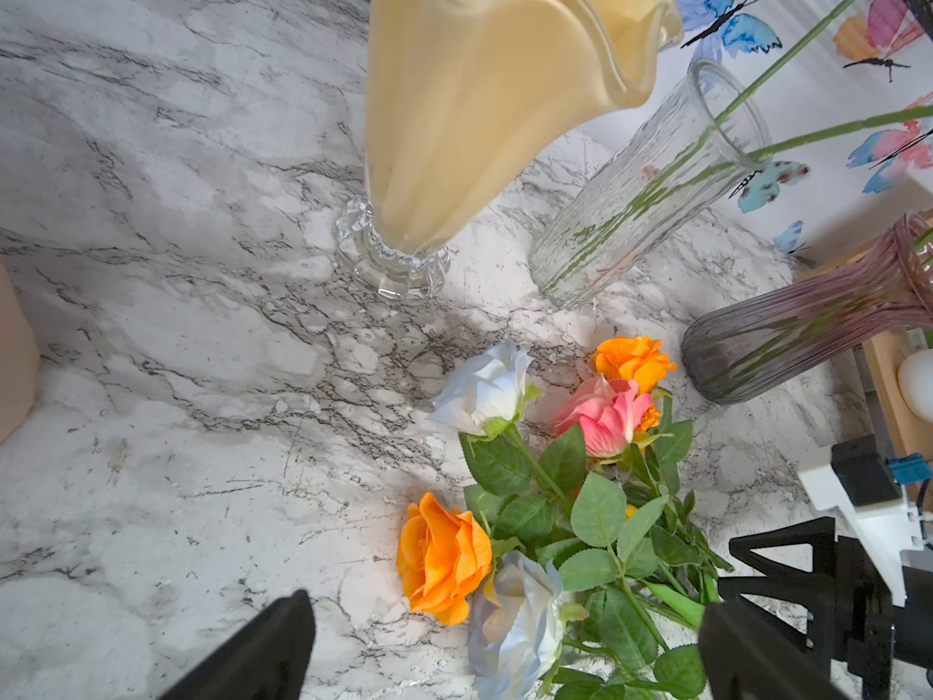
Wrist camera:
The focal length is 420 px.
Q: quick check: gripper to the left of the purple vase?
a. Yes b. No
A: a
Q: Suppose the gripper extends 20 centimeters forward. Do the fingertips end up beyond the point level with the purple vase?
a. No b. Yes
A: a
